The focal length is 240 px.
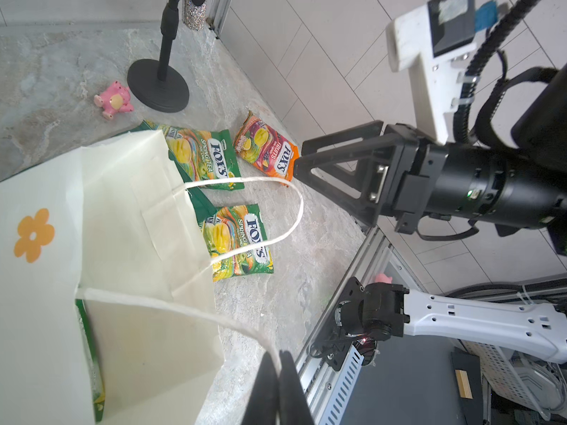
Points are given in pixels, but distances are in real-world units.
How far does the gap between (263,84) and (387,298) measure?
638 mm

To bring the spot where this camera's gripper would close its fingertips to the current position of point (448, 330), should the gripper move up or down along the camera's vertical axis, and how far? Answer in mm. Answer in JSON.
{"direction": "down", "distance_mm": 121}

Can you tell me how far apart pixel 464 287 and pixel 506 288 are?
0.301 ft

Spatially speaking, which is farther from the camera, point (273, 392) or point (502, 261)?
point (502, 261)

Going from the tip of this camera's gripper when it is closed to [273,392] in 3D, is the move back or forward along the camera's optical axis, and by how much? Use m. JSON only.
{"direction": "back", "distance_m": 0.023}

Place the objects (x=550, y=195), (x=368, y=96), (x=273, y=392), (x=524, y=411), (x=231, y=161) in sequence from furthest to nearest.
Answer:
1. (x=524, y=411)
2. (x=368, y=96)
3. (x=231, y=161)
4. (x=550, y=195)
5. (x=273, y=392)

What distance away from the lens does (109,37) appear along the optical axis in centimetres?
48.6

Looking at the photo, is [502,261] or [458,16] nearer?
[458,16]

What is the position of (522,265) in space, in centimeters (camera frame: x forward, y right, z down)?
(58.4, 57.5, 12.1)

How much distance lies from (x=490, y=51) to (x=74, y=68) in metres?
0.585

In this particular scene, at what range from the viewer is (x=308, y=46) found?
2.021ft

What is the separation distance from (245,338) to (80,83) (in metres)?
0.508

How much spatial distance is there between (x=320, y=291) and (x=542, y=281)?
0.533 metres

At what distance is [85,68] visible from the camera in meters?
0.431

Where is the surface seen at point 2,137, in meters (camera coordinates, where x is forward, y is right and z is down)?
(0.324, -0.396, -0.100)

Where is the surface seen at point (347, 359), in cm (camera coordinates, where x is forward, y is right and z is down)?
(48.3, 13.2, 28.8)

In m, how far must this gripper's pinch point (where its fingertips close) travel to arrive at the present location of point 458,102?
0.205

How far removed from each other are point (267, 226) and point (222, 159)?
0.162m

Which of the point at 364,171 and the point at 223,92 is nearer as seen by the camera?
the point at 364,171

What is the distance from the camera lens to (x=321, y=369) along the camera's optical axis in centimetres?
44.7

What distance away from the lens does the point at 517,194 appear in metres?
0.191

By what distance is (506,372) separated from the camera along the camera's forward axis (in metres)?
0.659

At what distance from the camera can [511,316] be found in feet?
1.146

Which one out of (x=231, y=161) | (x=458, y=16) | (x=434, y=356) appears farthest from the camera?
(x=434, y=356)

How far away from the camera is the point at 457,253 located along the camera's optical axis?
654mm

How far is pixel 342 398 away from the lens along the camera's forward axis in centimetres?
44.5

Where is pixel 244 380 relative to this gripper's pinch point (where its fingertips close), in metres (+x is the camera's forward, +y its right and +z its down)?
(0.275, -0.059, 0.198)
